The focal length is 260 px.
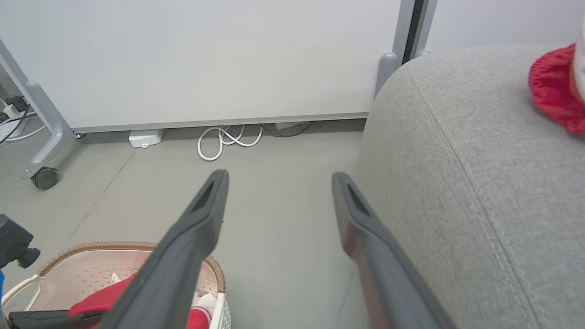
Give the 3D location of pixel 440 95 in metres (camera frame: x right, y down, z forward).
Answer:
(0.156, -0.073, 0.279)

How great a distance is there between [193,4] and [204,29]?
53 millimetres

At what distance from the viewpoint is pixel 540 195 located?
0.167m

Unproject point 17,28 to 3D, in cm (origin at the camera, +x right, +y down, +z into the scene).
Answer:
(-66.2, -32.8, 56.8)

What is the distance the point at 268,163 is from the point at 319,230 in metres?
0.246

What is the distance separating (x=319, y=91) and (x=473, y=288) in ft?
1.928

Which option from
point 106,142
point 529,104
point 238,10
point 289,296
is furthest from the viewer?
point 106,142

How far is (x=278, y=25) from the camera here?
573 millimetres

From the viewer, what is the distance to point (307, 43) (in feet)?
1.971

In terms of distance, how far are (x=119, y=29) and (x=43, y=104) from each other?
36.8cm

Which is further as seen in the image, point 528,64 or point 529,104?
point 528,64

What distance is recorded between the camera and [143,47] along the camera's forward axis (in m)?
0.605

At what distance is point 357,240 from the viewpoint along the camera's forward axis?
3.05 inches

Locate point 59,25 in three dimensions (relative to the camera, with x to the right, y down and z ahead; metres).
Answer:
(-0.545, -0.326, 0.567)

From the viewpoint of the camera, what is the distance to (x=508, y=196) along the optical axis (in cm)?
17.6

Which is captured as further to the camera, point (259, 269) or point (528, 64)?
point (259, 269)

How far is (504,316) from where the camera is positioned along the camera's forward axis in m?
0.141

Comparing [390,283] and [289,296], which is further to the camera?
[289,296]

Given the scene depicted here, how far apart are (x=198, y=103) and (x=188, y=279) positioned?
0.712m

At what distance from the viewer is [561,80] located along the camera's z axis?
0.197 meters

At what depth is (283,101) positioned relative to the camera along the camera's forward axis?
70.7cm

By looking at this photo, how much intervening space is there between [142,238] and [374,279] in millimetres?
623

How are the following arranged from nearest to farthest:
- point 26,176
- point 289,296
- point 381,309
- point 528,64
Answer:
1. point 381,309
2. point 528,64
3. point 289,296
4. point 26,176
